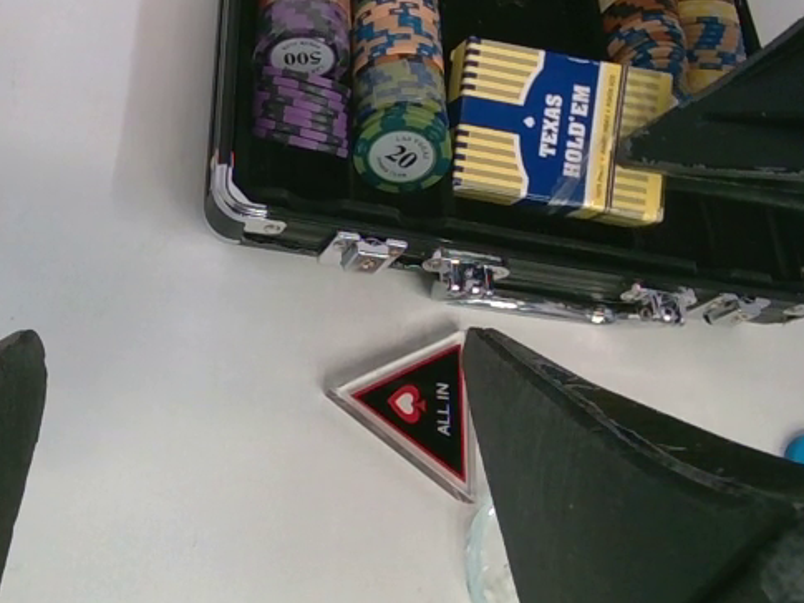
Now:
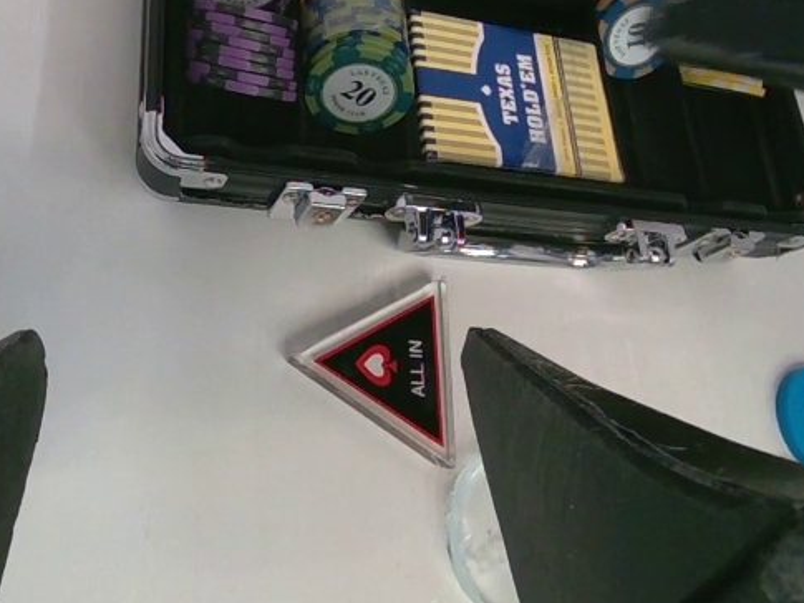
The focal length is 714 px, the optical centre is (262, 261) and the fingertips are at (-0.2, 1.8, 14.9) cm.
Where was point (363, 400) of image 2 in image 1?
[393, 434]
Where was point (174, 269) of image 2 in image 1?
[232, 306]
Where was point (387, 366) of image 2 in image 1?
[416, 405]
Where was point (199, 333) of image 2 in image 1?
[249, 365]
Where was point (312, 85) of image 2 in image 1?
[361, 147]
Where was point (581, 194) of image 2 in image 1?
[599, 255]
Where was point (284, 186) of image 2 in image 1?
[334, 235]
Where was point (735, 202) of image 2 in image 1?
[742, 271]
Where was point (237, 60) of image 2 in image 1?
[300, 118]
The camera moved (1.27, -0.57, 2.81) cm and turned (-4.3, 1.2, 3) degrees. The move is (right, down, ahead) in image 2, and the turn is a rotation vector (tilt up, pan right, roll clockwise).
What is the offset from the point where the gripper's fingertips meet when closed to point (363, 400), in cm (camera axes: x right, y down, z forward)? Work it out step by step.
In image 1: (393, 434)
Lens distortion: small
With the camera's turn undone = (393, 434) rotated by (4.3, -1.2, -3) degrees = (383, 371)
Disparity in y = 371 − 400 = -29 px
Pixels from centre = 371 − 261 = 110 px
Depth = (focal length × move down − pixels from centre × move ahead) ÷ disparity = (714 × (-0.57) − 110 × 2.81) ÷ (-29) = (-406.98 − 309.1) ÷ (-29) = -716.08 ÷ (-29) = 24.7 cm
Right of the camera = (x − centre x) × depth ÷ focal length = (363 − 262) × 24.7 ÷ 714 = 3.5 cm
Down from the camera = (y − centre y) × depth ÷ focal length = (400 − 261) × 24.7 ÷ 714 = 4.8 cm
From the fingertips = (right, down, depth) − fingertips = (3.5, 4.8, 24.7) − (-0.2, 1.8, 14.9) = (3.7, 3.0, 9.8) cm
Between the fingers? no
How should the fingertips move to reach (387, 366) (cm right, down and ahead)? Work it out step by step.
In image 1: (416, 405)
Lens distortion: small
With the camera's turn undone = (416, 405) rotated by (4.3, -1.2, -3) degrees = (405, 342)
Disparity in y = 342 − 366 = -24 px
Pixels from centre = 342 − 261 = 81 px
Depth = (focal length × move down − pixels from centre × move ahead) ÷ disparity = (714 × (-0.57) − 81 × 2.81) ÷ (-24) = (-406.98 − 227.61) ÷ (-24) = -634.59 ÷ (-24) = 26.4 cm
Right of the camera = (x − centre x) × depth ÷ focal length = (387 − 262) × 26.4 ÷ 714 = 4.6 cm
Down from the camera = (y − centre y) × depth ÷ focal length = (366 − 261) × 26.4 ÷ 714 = 3.9 cm
From the fingertips = (right, down, depth) − fingertips = (4.6, 3.9, 26.4) − (-0.2, 1.8, 14.9) = (4.8, 2.1, 11.5) cm
Between the fingers? no
